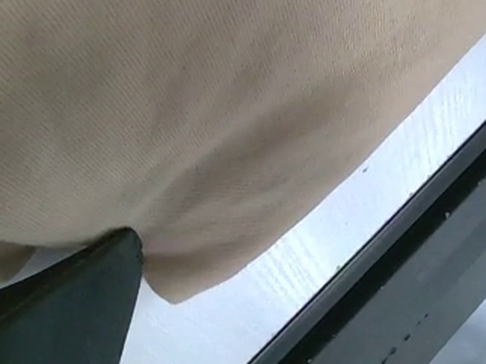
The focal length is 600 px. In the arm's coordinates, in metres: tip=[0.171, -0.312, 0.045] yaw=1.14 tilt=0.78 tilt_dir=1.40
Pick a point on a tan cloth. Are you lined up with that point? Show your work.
Tan cloth: pixel (180, 2)
Going straight down, the gripper lands at: (232, 192)
Error right in the picture ≈ -0.006 m
Error up in the picture ≈ 0.056 m
Picture right, in the arm's axes = (cos(yaw), sin(yaw)) = (cos(1.14), sin(1.14)) = (0.418, 0.909)
Picture up, in the arm's axes = (-sin(yaw), cos(yaw)) = (-0.909, 0.418)
Move = error right × picture right + error up × picture up = -0.006 × (0.418, 0.909) + 0.056 × (-0.909, 0.418) = (-0.053, 0.018) m
Goal = tip + move = (0.171, -0.312) + (-0.053, 0.018) = (0.118, -0.294) m
Length of the move = √((-0.053)² + 0.018²) = 0.056 m
Lined up (within 0.02 m)? 0.056 ≥ 0.02, so no
